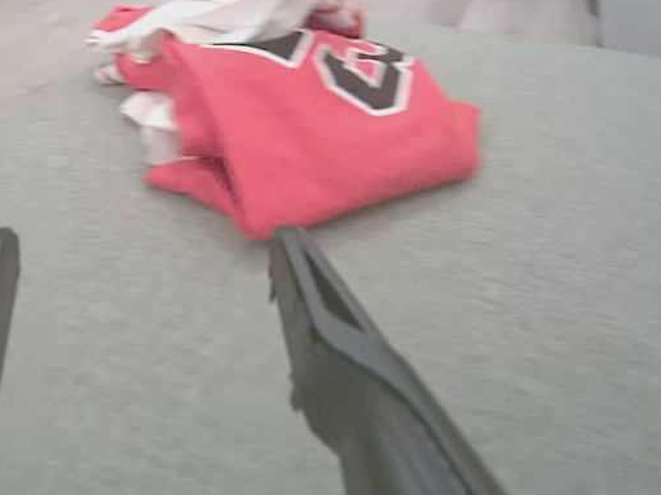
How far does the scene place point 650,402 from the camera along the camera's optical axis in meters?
0.214

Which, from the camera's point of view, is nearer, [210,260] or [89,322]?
[89,322]

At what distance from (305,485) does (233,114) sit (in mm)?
136

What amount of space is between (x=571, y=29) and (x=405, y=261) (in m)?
1.594

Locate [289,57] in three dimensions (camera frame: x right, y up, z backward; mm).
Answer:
(-16, 79, -267)

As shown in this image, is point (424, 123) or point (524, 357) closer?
point (524, 357)

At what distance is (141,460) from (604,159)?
24.0 centimetres

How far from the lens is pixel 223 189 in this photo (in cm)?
24.4

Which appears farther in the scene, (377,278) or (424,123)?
(424,123)

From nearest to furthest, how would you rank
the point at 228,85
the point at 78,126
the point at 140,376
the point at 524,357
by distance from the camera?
the point at 140,376 < the point at 524,357 < the point at 228,85 < the point at 78,126

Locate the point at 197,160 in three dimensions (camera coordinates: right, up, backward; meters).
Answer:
(-0.053, 0.035, -0.256)

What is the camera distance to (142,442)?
17.9 centimetres

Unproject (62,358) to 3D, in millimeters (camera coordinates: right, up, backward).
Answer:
(-85, -37, -195)

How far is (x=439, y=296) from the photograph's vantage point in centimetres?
23.4

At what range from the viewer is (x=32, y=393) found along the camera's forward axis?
18.4 centimetres

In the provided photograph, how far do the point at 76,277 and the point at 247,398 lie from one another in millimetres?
79

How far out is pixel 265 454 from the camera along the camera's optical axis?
184mm

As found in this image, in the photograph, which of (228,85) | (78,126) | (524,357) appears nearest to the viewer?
(524,357)

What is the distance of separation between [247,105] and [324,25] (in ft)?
0.310

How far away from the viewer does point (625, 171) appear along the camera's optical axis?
1.017ft

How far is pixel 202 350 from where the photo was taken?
0.205 metres

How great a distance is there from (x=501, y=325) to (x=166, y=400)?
11.1cm

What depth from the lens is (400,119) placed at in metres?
0.276
